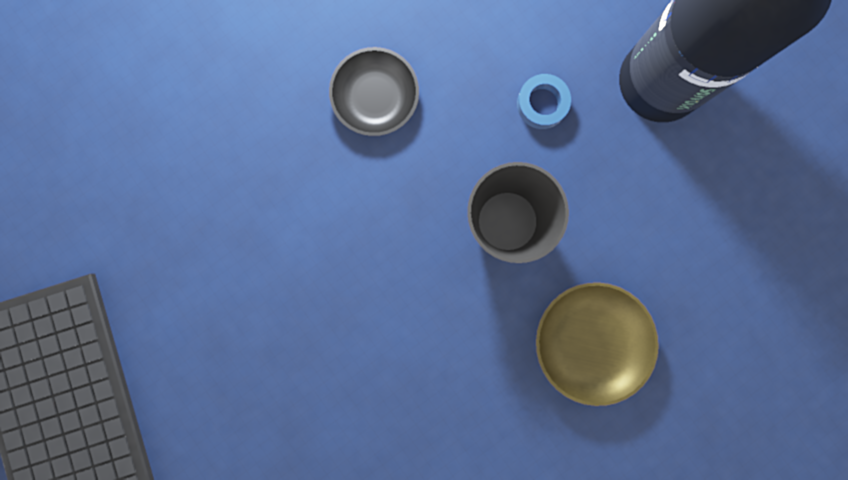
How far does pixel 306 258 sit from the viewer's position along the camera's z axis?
72.3 centimetres

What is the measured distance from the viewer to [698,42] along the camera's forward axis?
1.798ft

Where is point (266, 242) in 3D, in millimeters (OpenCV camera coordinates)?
(-157, 2, 725)

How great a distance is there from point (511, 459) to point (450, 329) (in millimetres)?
139

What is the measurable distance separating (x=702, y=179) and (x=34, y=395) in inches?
27.09

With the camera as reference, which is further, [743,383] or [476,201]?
[743,383]

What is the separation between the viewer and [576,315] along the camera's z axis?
28.15 inches

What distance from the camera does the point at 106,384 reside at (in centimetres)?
69.7

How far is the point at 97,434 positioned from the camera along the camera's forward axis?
69.4cm

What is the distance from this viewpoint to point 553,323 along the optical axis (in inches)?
27.91

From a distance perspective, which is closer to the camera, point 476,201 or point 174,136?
point 476,201

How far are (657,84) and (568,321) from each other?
9.39 inches

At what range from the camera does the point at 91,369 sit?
0.698 m

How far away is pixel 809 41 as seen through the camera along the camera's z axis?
74.0cm

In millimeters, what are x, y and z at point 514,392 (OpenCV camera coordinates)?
(89, 150, 713)
